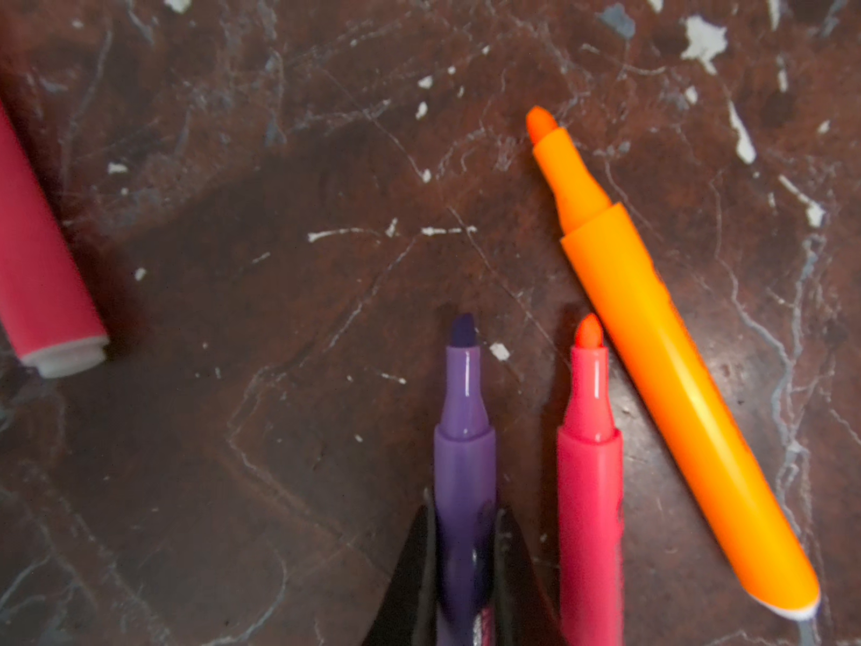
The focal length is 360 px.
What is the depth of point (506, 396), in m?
0.094
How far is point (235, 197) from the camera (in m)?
0.093
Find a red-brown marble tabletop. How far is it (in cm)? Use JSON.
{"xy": [233, 281], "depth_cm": 9.5}
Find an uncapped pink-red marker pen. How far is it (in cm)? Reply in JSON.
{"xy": [588, 491], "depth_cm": 8.3}
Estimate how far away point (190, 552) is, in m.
0.103
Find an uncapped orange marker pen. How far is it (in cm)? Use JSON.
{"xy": [675, 364], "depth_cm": 7.9}
